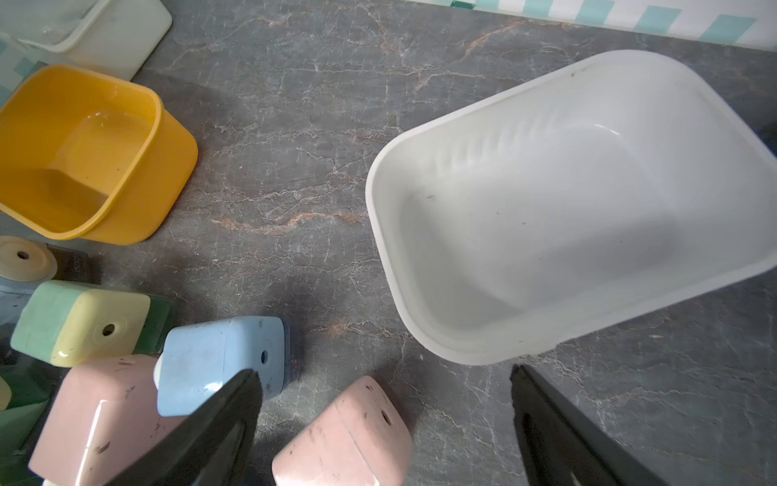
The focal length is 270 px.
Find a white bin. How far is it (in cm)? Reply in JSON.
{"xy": [376, 202], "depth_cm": 20.8}
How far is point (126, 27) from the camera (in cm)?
37.9
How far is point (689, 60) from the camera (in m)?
0.261
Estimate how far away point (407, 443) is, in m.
0.169
